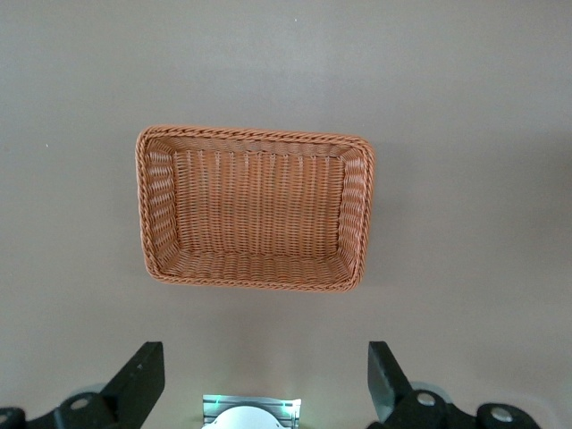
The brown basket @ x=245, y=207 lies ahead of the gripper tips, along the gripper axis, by 40.2 cm.
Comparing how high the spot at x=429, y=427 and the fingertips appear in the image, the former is lower.
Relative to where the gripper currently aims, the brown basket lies 6.1 cm to the left and 4.4 cm up.
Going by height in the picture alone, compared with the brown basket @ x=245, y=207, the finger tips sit lower.
